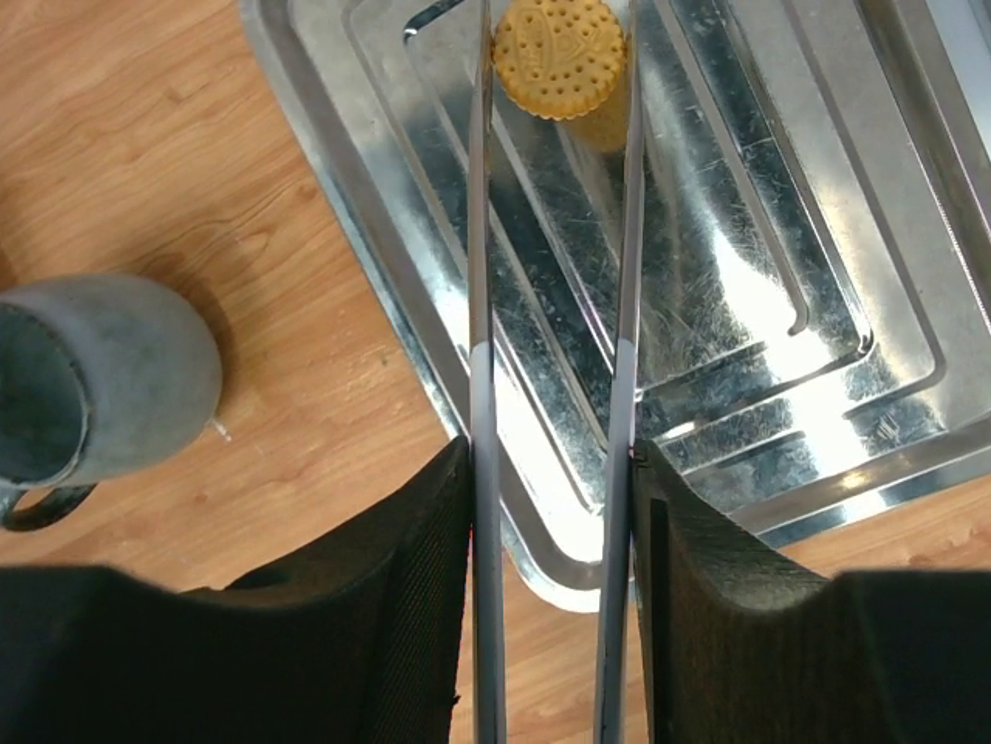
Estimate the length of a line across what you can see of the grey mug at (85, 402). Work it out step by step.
Real size ≈ 8.6 cm
Opposite edges: (29, 286), (120, 474)
Apparent size = √((120 − 29)² + (474 − 286)²) = 209 px
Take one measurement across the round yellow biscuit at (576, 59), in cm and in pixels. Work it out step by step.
Real size ≈ 3.8 cm
Opposite edges: (493, 59), (624, 59)
Apparent size = 624 − 493 = 131 px
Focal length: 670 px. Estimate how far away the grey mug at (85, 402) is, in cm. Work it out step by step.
Depth = focal length × real size / apparent size = 670 × 8.6 / 209 = 27.6 cm
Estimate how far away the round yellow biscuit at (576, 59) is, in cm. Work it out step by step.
Depth = focal length × real size / apparent size = 670 × 3.8 / 131 = 19.4 cm
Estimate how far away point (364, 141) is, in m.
0.311
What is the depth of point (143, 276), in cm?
32.1
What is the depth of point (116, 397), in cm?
27.4
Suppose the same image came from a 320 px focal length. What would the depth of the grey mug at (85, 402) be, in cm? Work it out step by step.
Depth = focal length × real size / apparent size = 320 × 8.6 / 209 = 13.2 cm
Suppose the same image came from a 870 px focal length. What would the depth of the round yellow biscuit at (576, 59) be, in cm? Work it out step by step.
Depth = focal length × real size / apparent size = 870 × 3.8 / 131 = 25.2 cm
